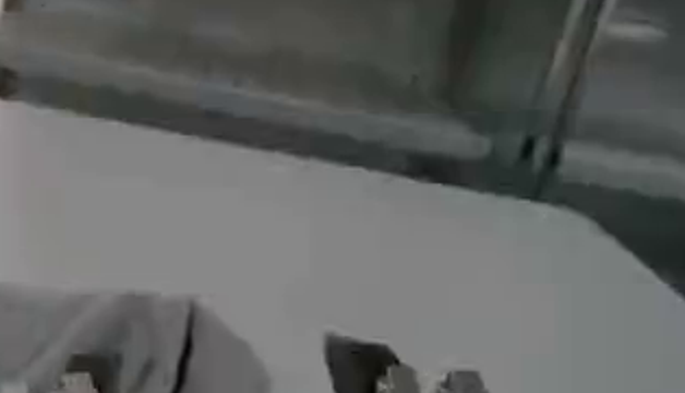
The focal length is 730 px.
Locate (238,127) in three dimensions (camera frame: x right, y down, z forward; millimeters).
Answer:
(-220, -143, 1506)

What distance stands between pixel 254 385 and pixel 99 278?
11.1 centimetres

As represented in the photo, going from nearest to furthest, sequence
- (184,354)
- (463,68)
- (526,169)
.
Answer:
1. (184,354)
2. (526,169)
3. (463,68)

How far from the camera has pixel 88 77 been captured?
3.693 ft

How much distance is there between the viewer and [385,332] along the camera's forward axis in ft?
1.31

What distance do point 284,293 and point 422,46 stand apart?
121.0 centimetres

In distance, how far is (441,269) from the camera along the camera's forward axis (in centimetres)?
50.1

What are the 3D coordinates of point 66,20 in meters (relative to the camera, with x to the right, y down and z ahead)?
(-0.537, -0.343, 1.345)

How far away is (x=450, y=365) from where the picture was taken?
1.258 ft

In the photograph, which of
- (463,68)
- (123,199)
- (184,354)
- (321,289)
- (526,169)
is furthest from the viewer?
(463,68)

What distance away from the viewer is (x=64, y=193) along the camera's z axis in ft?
1.51

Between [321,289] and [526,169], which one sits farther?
[526,169]

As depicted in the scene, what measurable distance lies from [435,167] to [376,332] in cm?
112.3

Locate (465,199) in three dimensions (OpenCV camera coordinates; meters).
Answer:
(0.106, 0.003, 0.676)

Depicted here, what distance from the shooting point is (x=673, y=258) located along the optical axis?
5.750ft

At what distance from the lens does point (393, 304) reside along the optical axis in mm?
434

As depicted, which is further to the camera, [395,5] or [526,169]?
[395,5]

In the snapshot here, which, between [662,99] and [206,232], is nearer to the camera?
[206,232]

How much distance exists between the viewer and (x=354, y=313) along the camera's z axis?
0.41m

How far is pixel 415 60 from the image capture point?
155.5 cm

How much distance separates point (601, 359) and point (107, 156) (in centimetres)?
36.9

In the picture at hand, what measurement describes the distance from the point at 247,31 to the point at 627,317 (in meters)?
1.15

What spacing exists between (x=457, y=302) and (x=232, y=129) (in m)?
1.11
